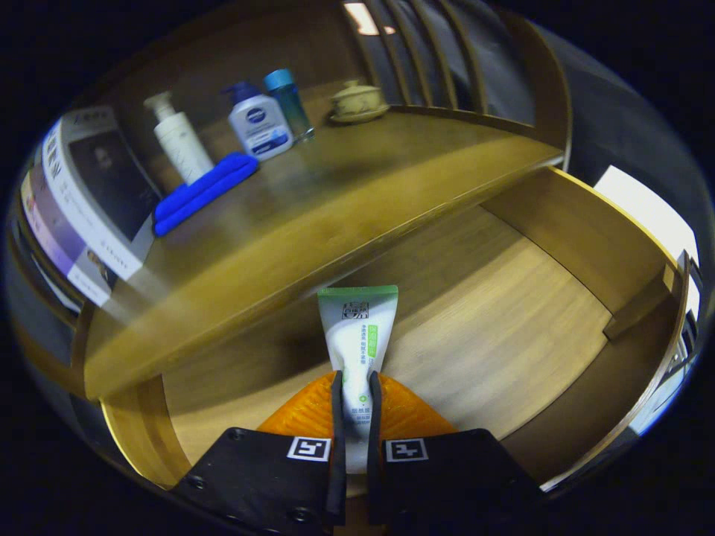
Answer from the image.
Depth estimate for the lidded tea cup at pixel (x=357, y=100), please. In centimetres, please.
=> 24.8
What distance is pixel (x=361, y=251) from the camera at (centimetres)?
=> 11.6
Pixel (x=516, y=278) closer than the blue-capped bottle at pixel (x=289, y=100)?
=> Yes.
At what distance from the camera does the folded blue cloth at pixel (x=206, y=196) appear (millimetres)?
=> 206
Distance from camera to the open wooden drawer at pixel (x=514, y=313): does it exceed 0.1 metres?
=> Yes.
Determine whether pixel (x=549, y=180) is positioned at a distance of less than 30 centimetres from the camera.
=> Yes.
